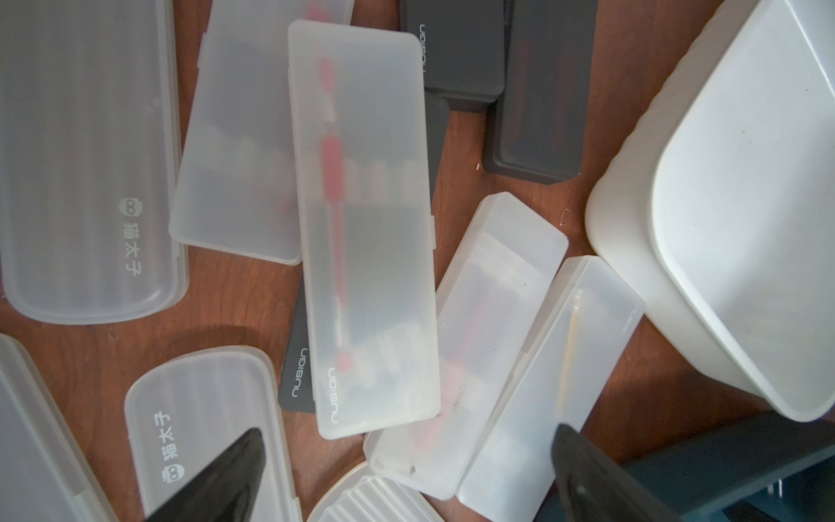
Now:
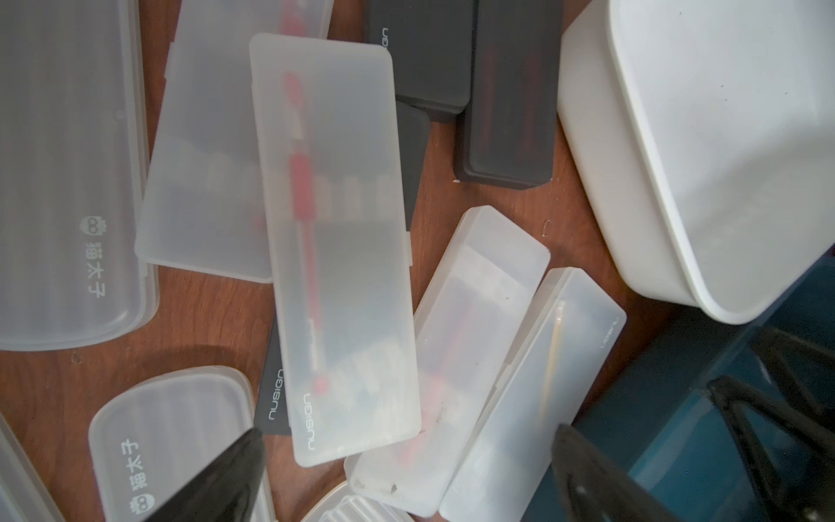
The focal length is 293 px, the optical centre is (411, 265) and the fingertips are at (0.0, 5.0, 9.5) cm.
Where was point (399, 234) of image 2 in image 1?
[424, 218]
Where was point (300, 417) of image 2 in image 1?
[324, 390]
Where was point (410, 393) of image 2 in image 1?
[430, 373]
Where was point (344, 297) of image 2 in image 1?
[368, 278]
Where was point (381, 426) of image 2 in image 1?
[401, 404]
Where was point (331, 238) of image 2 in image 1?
[359, 220]
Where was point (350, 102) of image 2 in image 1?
[379, 89]
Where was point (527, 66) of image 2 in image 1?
[558, 59]
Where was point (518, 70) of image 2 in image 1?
[548, 63]
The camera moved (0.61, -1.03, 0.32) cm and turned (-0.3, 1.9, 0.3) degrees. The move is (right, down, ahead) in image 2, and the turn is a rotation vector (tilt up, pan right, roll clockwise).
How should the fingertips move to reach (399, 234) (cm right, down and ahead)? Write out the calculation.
Match in image 1: (424, 218)
Lens distortion: small, but non-square pixels can throw off triangulation
Depth by eye ≈ 16.6 cm
Right of the camera = (x - centre x) * depth / focal length = (399 - 411) * 16.6 / 293 = -0.7 cm
Down from the camera = (y - centre y) * depth / focal length = (234 - 265) * 16.6 / 293 = -1.8 cm
From the fingertips = (right, down, depth) - fingertips = (-0.7, -1.8, 16.6) - (0.0, 5.0, 9.5) = (-0.7, -6.8, 7.1) cm
Between the fingers? no
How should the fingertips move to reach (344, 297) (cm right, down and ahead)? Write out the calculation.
Match in image 1: (368, 278)
Lens distortion: small
With the camera's turn undone = (368, 278) rotated by (0.3, -1.9, -0.3) degrees = (358, 277)
Disparity in y = 277 - 297 = -20 px
Pixels from centre = 277 - 265 = 12 px
Depth = (focal length * move down - pixels from centre * move ahead) / disparity = (293 * (-1.03) - 12 * 0.32) / (-20) = (-301.79 - 3.84) / (-20) = -305.63 / (-20) = 15.3 cm
Right of the camera ≈ -3.5 cm
Down from the camera ≈ 1.5 cm
From the fingertips = (right, down, depth) - fingertips = (-3.5, 1.5, 15.3) - (0.0, 5.0, 9.5) = (-3.5, -3.5, 5.8) cm
Between the fingers? no
